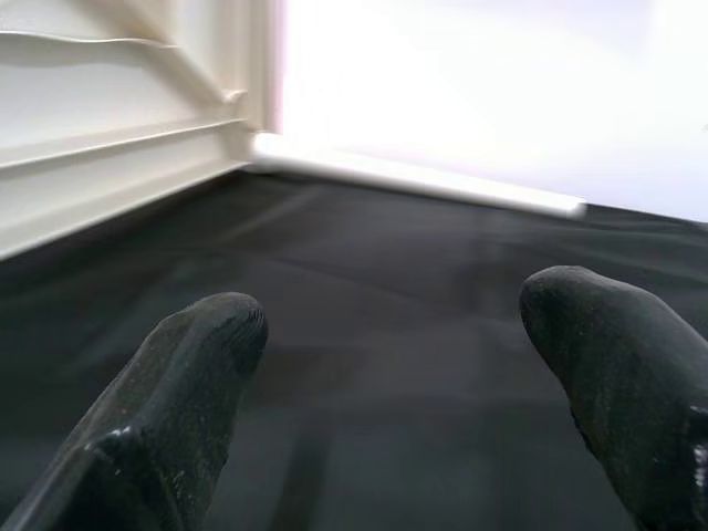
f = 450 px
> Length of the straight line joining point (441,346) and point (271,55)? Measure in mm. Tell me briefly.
From point (441,346) to point (271,55) it is 446 millimetres.
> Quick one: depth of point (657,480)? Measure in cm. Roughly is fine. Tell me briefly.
The z-distance from the camera to point (657,480) is 6 centimetres.
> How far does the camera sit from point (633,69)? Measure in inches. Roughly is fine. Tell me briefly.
Along the camera's viewing axis, point (633,69) is 18 inches out.
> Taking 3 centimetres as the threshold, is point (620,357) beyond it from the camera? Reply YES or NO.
YES
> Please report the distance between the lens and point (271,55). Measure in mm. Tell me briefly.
Point (271,55) is at a depth of 541 millimetres.
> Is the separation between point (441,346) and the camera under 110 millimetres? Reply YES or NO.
NO
